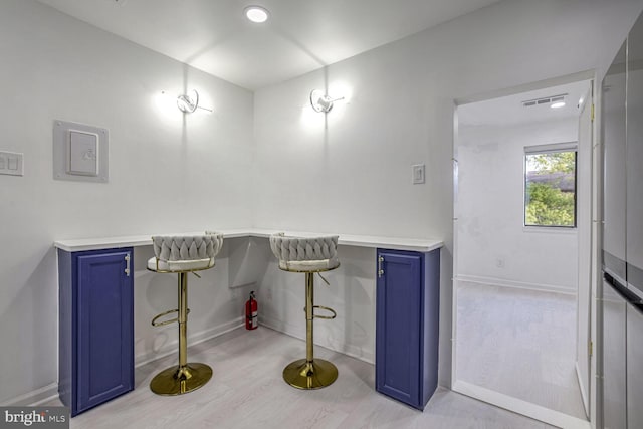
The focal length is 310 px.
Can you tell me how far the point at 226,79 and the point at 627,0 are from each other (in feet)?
9.14

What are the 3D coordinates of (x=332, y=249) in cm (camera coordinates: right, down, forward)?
(7, 23, 197)

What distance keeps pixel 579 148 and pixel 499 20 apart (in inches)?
40.0

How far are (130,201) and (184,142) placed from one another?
66 centimetres

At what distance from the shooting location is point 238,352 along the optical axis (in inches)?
99.3

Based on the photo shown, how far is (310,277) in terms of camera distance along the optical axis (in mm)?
2154

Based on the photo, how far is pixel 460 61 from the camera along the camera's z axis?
200 cm

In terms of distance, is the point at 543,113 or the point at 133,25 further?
the point at 543,113

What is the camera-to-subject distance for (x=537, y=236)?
441cm

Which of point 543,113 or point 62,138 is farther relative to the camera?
point 543,113

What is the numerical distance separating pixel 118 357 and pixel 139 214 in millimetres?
995

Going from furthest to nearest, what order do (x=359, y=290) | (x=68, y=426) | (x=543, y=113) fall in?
(x=543, y=113) > (x=359, y=290) > (x=68, y=426)

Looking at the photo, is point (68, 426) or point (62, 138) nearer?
point (68, 426)

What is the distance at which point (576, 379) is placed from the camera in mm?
2113

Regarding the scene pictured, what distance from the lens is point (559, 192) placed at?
173 inches

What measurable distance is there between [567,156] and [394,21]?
149 inches

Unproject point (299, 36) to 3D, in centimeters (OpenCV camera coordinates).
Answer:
(-16, -128, 223)

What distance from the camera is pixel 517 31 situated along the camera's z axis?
180 centimetres

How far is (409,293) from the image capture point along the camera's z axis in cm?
185

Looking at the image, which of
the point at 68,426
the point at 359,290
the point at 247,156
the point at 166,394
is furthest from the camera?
the point at 247,156

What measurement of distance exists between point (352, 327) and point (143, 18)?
2661 mm

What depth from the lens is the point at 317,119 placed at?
8.98 feet

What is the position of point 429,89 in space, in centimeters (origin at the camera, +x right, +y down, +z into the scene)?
(75, -86, 213)
